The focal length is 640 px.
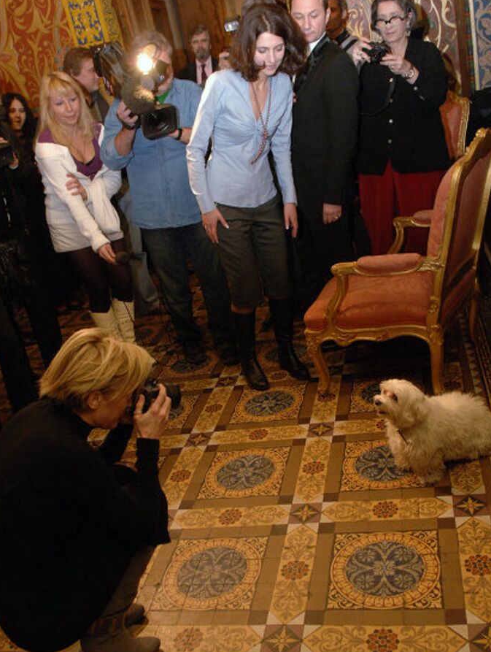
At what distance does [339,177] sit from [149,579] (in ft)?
6.04

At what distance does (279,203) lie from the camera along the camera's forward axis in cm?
306

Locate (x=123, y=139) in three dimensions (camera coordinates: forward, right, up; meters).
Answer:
(3.01, -0.57, 0.88)

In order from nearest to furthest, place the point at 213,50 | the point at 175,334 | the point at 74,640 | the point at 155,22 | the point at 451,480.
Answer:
the point at 74,640
the point at 451,480
the point at 175,334
the point at 155,22
the point at 213,50

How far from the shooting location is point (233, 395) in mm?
3277

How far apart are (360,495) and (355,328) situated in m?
0.77

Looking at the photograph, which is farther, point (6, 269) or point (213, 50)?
point (213, 50)

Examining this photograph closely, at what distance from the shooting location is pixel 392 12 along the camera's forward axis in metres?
2.92

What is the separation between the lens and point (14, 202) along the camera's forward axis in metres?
3.16

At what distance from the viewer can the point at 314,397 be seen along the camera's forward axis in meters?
3.07

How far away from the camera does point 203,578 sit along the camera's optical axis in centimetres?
217

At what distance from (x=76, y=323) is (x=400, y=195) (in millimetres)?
2566

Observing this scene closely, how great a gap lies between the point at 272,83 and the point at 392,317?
114 centimetres

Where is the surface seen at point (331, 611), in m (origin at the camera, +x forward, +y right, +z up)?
(1.93, 0.26, -0.86)

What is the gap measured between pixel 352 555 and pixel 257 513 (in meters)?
0.43

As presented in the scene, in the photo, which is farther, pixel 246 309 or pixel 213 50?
pixel 213 50

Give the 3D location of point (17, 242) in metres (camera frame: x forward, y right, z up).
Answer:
(3.15, -1.12, 0.41)

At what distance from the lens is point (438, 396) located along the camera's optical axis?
8.36 feet

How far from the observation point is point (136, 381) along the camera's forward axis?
170cm

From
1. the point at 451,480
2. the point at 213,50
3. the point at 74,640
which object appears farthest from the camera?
the point at 213,50

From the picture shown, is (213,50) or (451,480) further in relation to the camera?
(213,50)

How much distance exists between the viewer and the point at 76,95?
3.08 metres

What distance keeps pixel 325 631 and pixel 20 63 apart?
469 cm
